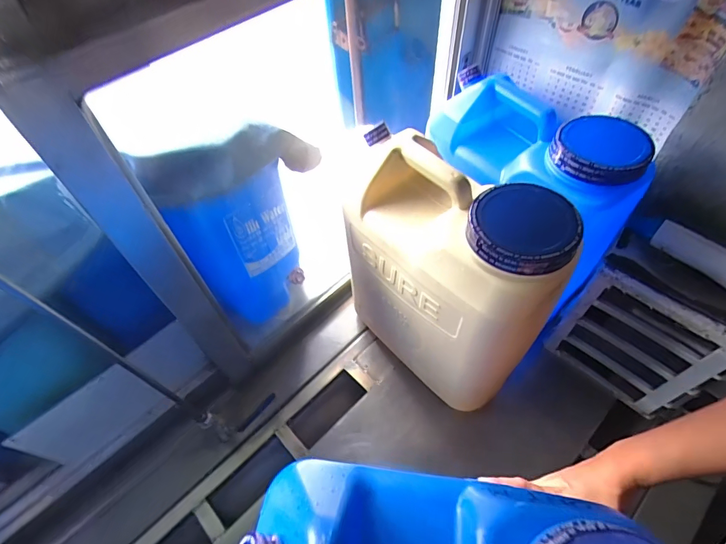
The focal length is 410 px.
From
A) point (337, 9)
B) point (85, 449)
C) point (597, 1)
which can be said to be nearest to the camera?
point (597, 1)

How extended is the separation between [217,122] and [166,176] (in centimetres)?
133.9

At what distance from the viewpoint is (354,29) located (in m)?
1.033

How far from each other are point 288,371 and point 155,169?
0.437m

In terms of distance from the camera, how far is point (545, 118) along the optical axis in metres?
0.577

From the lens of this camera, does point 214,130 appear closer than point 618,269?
No

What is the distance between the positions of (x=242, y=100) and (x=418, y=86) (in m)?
0.961

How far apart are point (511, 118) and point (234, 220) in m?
0.478

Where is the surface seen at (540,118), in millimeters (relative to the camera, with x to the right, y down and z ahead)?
(250, -216, 580)

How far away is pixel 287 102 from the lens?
5.066 feet

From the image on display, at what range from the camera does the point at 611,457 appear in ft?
1.484

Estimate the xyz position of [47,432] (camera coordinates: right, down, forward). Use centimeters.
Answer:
(-46.0, 23.4, 60.2)

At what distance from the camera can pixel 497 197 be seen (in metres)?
0.468

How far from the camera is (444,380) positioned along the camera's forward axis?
66.8 centimetres

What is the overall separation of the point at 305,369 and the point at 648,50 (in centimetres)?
74.5

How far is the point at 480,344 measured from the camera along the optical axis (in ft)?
1.744

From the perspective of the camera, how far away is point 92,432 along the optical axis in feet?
2.216

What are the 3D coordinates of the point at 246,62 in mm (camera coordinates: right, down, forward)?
(-391, -707, 1391)

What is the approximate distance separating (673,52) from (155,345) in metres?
0.837

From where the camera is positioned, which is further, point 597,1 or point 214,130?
point 214,130

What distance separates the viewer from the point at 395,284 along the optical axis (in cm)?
57.6

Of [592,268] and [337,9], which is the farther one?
[337,9]

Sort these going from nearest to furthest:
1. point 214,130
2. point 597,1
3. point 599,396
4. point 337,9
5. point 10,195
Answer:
point 10,195, point 597,1, point 599,396, point 337,9, point 214,130
